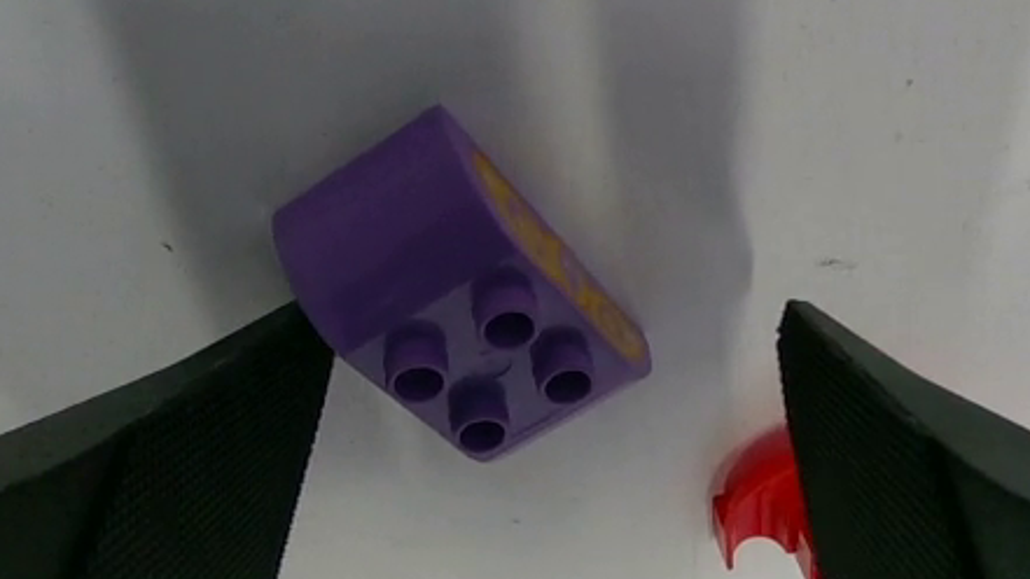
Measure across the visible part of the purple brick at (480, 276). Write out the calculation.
Actual size ≈ 3.4 cm
Edges: (368, 376), (543, 221)
Size in pixels = √((543 − 368)² + (376 − 221)²) = 234 px
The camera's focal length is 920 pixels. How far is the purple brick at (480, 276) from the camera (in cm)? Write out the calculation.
Distance = focal length × actual size ÷ size in pixels = 920 × 3.4 ÷ 234 = 13.4 cm
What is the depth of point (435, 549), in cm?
18.8
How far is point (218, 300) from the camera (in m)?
0.139
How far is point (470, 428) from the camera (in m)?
0.143
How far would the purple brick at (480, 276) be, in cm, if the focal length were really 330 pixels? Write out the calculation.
Distance = focal length × actual size ÷ size in pixels = 330 × 3.4 ÷ 234 = 4.8 cm
